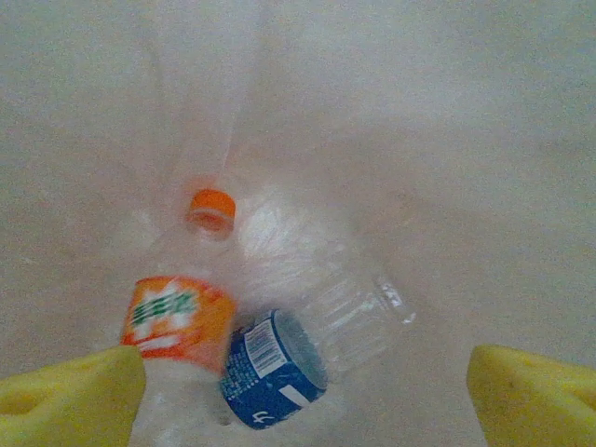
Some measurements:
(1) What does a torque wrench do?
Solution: It tightens a fastener to a chosen torque.
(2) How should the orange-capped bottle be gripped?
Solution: Gently, around its body, without crushing it
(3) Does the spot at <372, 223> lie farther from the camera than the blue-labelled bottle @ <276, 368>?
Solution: Yes
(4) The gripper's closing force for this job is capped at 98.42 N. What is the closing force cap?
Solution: The closing force is capped at 98.42 N.
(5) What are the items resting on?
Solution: A pale, plastic-like sheet or liner
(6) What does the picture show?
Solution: Clear plastic drink containers, with orange and blue labels, lie together on a pale, filmy surface between two yellow gripper fingers.
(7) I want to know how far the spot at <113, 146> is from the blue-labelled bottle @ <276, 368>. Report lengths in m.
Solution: 0.188 m
